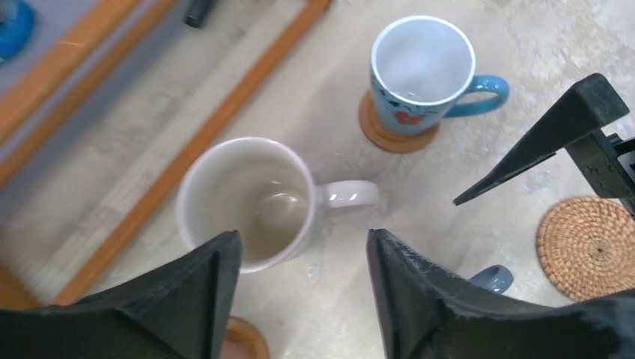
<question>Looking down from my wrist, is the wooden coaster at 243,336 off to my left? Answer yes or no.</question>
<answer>Yes.</answer>
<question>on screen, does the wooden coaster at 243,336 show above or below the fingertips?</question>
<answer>In the image, the wooden coaster at 243,336 is below the fingertips.</answer>
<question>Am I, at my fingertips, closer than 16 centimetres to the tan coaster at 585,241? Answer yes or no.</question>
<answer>No.</answer>
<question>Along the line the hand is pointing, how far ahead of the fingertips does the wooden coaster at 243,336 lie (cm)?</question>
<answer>Still 1.8 centimetres.</answer>
